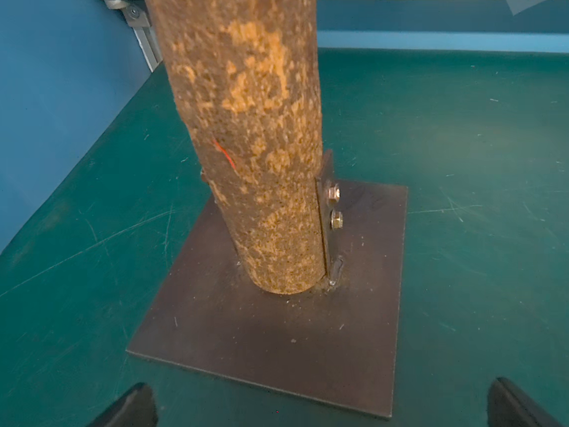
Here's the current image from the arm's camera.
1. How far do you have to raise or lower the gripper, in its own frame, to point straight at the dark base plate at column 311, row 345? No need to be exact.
6 centimetres down.
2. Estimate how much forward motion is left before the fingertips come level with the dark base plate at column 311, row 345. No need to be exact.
6 centimetres.
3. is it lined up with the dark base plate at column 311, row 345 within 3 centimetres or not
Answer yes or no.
No.
